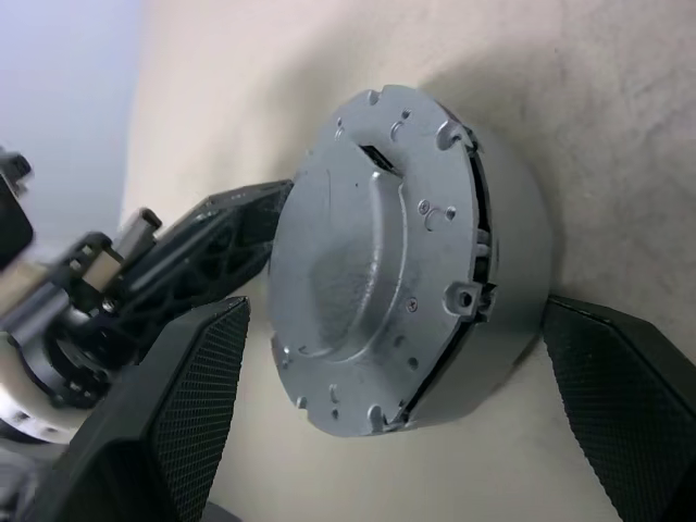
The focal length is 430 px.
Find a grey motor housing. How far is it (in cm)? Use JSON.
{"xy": [411, 256], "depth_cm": 9.0}
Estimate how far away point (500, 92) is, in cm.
11.7
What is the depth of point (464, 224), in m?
0.079
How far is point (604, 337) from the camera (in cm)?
7.4
